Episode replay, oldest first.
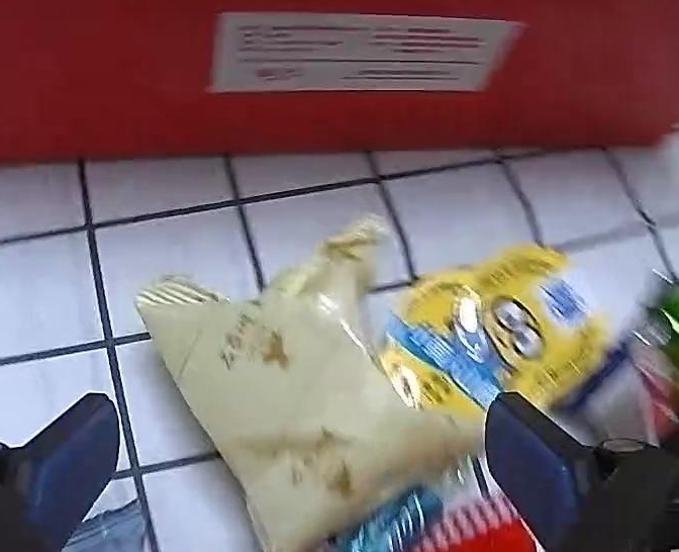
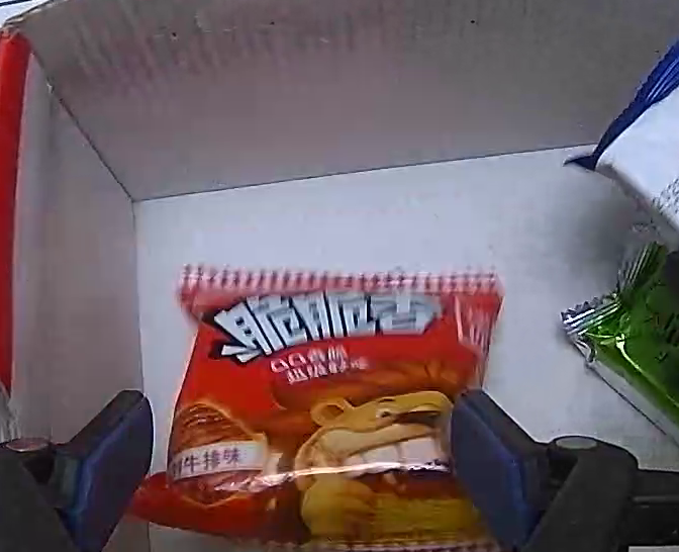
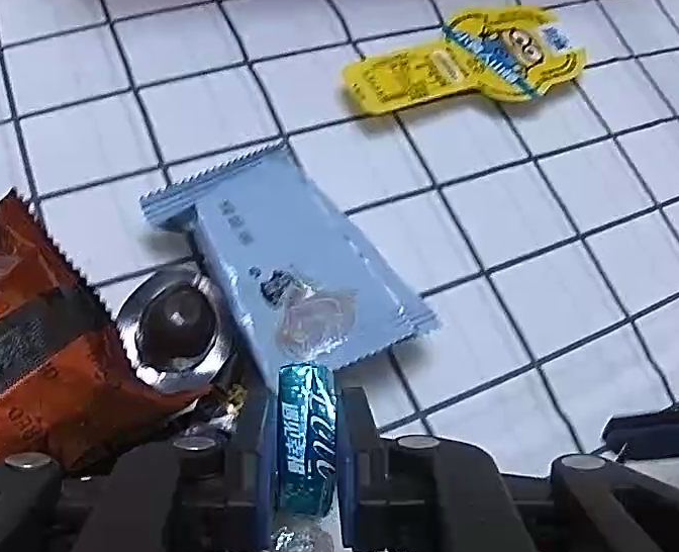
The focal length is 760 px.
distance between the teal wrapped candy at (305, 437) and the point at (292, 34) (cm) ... 22.2
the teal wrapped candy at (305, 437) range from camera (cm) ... 12.2
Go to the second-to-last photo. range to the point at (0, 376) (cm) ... 14.0
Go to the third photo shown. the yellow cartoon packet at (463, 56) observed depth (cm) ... 30.4
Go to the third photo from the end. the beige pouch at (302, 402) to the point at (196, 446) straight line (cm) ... 4.7
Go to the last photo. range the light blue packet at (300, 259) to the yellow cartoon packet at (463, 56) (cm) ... 13.0
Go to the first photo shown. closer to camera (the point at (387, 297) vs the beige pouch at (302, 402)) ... beige pouch at (302, 402)
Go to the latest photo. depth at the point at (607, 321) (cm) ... 27.3
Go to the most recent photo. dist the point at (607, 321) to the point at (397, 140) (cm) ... 10.7
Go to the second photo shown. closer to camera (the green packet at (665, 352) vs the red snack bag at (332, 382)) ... red snack bag
